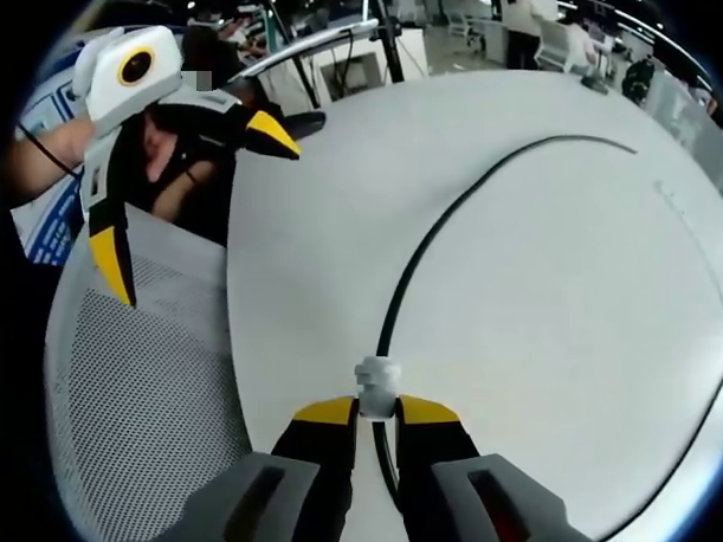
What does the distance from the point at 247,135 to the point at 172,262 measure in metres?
0.154

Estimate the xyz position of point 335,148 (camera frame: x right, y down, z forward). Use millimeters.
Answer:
(-35, -162, 302)

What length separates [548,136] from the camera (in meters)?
0.234

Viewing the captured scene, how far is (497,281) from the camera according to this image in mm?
162

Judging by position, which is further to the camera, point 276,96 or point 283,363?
point 276,96

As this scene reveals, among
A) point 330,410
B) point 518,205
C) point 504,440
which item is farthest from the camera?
point 518,205

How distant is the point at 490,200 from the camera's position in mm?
200

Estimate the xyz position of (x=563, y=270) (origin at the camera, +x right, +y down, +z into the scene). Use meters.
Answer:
(0.159, -0.002, 0.150)

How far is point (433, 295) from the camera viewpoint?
17.0 centimetres

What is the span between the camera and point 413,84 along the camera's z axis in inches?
15.30

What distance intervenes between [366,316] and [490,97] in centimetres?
42.1

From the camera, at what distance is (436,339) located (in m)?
0.154

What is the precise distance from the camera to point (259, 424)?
0.149 metres

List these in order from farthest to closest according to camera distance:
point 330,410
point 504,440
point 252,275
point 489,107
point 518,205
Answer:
point 489,107, point 252,275, point 518,205, point 504,440, point 330,410

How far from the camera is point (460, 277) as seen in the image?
172 millimetres

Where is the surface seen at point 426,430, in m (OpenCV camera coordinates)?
(0.022, 0.054, 0.071)

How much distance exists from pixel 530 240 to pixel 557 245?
0.088 feet

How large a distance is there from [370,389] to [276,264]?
0.501 feet

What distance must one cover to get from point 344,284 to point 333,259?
0.090 feet

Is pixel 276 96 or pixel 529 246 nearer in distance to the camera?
pixel 529 246

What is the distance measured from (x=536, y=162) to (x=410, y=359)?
252mm

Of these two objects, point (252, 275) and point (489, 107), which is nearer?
point (252, 275)

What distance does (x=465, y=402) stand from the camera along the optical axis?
0.128m
